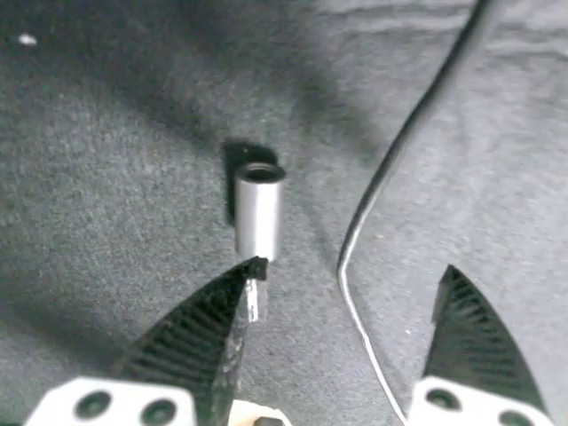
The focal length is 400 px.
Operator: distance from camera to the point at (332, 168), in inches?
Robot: approximately 6.2 in
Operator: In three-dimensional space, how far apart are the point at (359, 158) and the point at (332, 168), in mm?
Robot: approximately 11 mm
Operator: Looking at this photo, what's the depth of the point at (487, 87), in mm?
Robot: approximately 140 mm
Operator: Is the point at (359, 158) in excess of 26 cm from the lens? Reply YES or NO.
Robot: NO
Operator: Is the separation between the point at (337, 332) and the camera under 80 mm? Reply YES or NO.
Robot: NO
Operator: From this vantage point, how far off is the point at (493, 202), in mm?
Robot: approximately 163 mm
